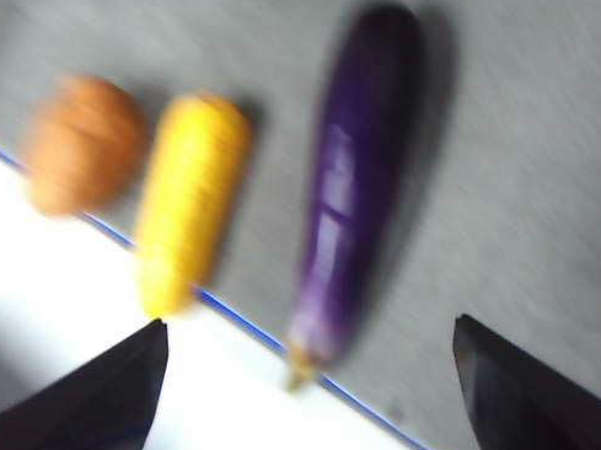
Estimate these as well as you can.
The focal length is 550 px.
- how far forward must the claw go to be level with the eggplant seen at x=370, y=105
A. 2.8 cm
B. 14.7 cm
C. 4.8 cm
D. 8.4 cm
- B.
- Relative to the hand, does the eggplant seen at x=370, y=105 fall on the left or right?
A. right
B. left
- A.
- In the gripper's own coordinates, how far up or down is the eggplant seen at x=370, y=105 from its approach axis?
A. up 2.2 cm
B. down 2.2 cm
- A.
